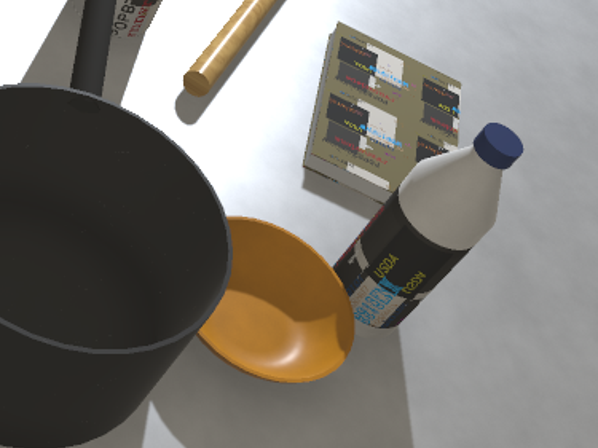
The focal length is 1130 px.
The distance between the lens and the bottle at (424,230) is 30.7 inches.
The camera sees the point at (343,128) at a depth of 38.8 inches.
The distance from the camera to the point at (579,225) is 42.9 inches.
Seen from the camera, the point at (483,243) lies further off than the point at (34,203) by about 8.8 inches.
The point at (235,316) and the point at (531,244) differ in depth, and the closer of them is the point at (235,316).
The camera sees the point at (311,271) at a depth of 33.3 inches.
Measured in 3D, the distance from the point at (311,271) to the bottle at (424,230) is 4.1 inches.
